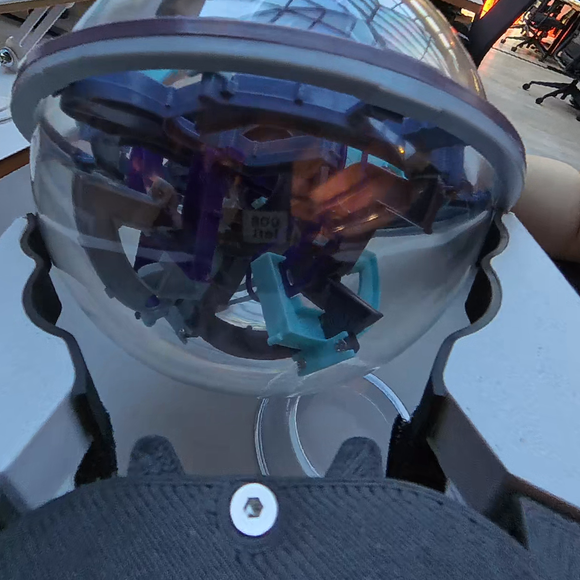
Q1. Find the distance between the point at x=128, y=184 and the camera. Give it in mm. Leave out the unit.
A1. 92

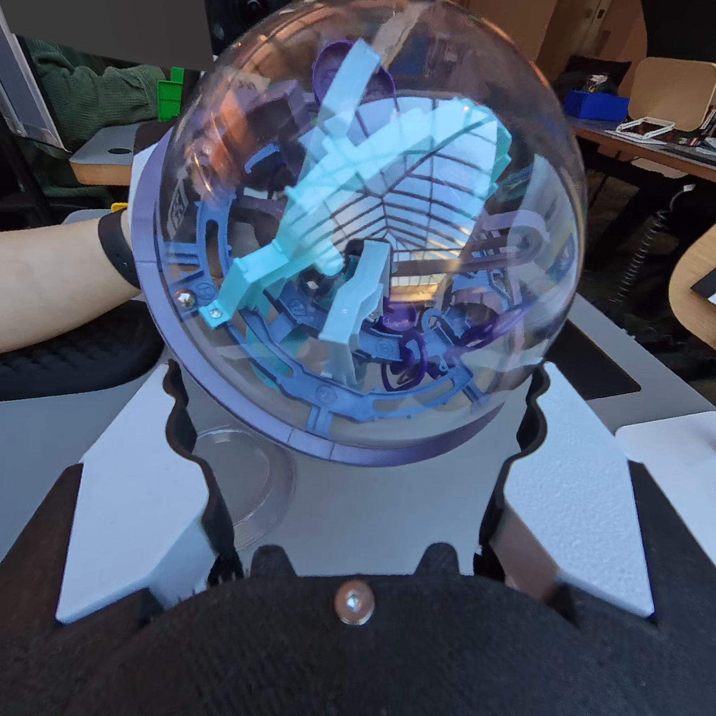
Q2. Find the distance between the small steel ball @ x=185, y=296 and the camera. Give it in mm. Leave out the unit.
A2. 99

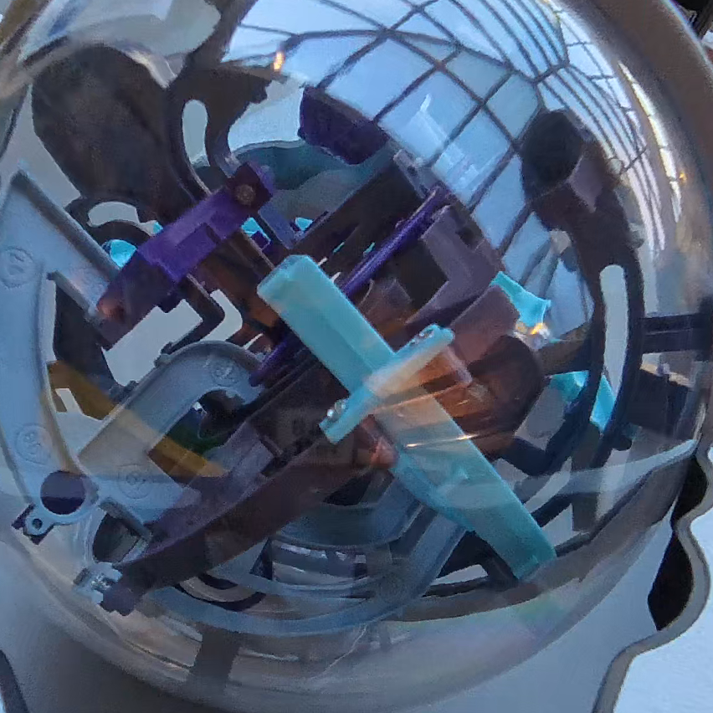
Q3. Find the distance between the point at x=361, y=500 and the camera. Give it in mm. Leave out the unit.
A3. 104

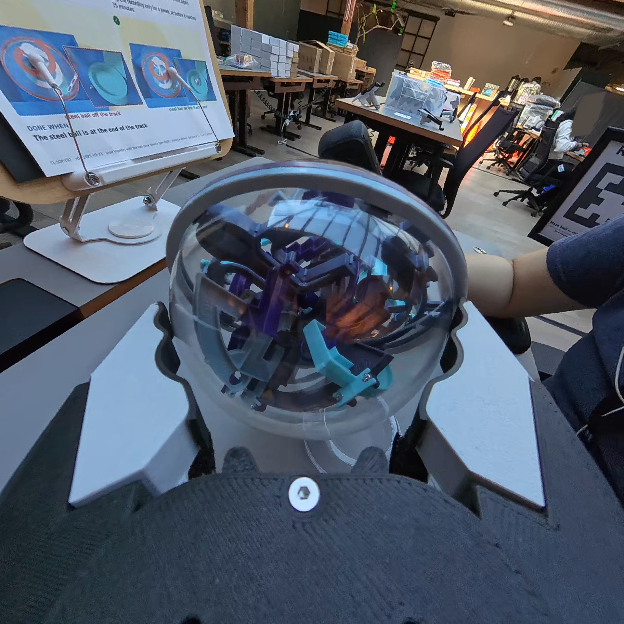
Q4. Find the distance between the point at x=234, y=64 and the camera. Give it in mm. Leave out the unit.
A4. 2263

